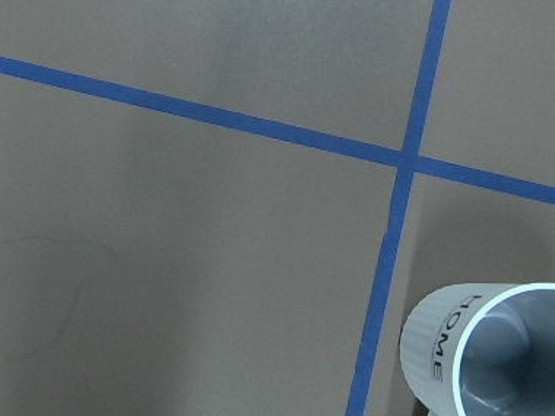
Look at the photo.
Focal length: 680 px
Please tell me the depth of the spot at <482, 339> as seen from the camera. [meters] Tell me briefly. Looks like 0.395 metres.
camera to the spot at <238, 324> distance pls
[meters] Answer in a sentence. The camera is 0.386 metres from the spot at <238, 324>.
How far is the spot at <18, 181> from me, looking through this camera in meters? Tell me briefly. About 0.380 metres from the camera.
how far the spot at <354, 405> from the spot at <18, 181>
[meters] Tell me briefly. 0.230 metres or so.
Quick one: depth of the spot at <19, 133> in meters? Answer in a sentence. I'd estimate 0.382 metres.
